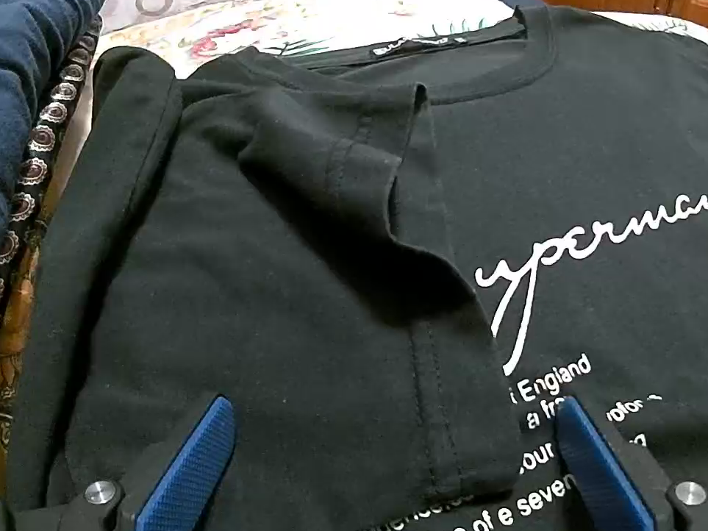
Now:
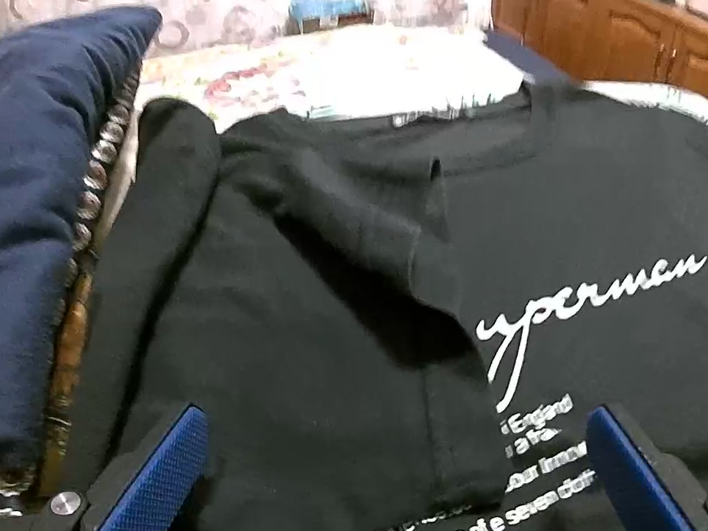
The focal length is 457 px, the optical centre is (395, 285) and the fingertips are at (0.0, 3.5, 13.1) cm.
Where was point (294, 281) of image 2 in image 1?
[261, 233]
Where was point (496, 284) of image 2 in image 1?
[496, 223]
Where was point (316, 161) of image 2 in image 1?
[284, 98]
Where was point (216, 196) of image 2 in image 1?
[176, 147]
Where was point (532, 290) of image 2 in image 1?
[538, 230]
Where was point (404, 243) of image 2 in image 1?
[380, 179]
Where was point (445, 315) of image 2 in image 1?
[436, 259]
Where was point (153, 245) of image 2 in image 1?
[99, 205]
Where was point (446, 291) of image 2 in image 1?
[435, 233]
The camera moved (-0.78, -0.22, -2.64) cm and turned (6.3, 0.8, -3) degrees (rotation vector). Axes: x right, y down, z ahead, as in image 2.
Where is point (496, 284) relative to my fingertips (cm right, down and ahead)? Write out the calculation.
Same point in image 1: (496, 223)
Lens distortion: small
Corrected for the turn = (496, 223) rotated by (-6.3, -0.8, 3) degrees = (490, 279)
Disparity in x = 490 − 496 = -6 px, too small to triangulate
Depth by eye ≈ 18.0 cm
Right of the camera = (x − centre x) × depth ÷ focal length = (496 − 395) × 18.0 ÷ 457 = 4.0 cm
Down from the camera = (y − centre y) × depth ÷ focal length = (284 − 285) × 18.0 ÷ 457 = 0.0 cm
From the fingertips = (right, down, depth) − fingertips = (4.0, 0.0, 18.0) − (0.0, 3.5, 13.1) = (4.0, -3.5, 4.9) cm
If I closed now, would that point be between the fingertips? no
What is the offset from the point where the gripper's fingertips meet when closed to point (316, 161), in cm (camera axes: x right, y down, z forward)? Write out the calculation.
Same point in image 1: (284, 98)
Lens distortion: too large to triangulate
Depth by eye ≈ 21.7 cm
Right of the camera ≈ -3.9 cm
Down from the camera ≈ -6.1 cm
From the fingertips = (right, down, depth) − fingertips = (-3.9, -6.1, 21.7) − (0.0, 3.5, 13.1) = (-3.9, -9.6, 8.6) cm
If I closed now, would that point be between the fingertips? no
